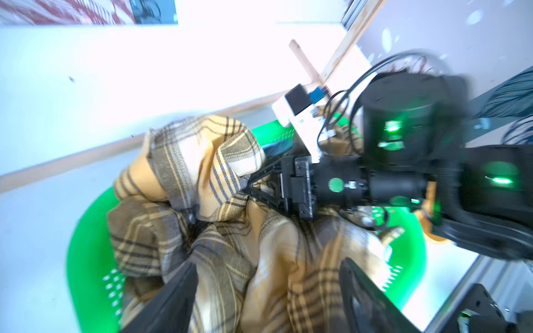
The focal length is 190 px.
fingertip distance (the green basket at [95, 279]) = 164 mm
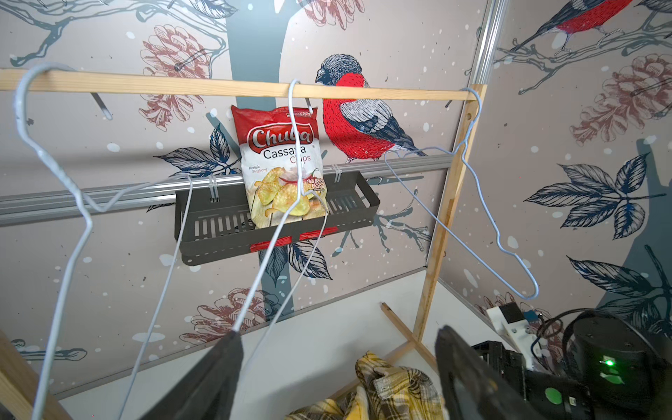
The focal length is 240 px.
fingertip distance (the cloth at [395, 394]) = 400 mm
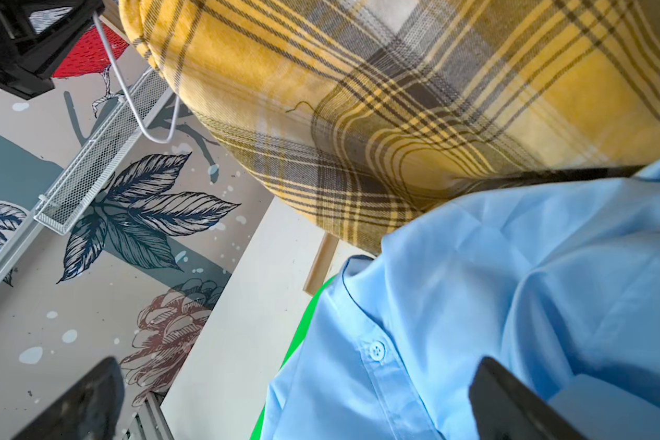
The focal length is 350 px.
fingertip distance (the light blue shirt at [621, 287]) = 166 mm
